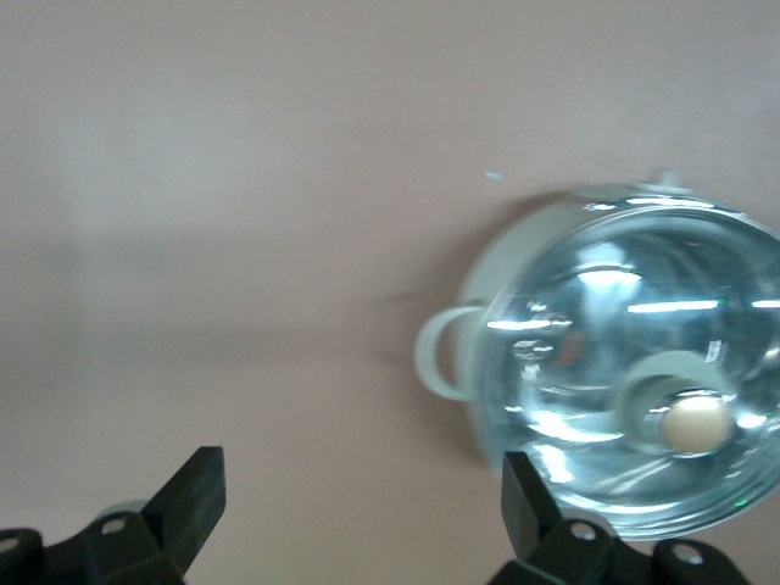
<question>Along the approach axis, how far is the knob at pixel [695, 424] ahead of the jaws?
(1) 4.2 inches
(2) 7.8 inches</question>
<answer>1</answer>
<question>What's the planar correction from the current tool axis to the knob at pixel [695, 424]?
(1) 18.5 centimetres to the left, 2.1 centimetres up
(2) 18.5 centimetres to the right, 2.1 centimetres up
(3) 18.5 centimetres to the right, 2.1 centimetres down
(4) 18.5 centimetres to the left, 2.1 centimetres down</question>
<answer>3</answer>
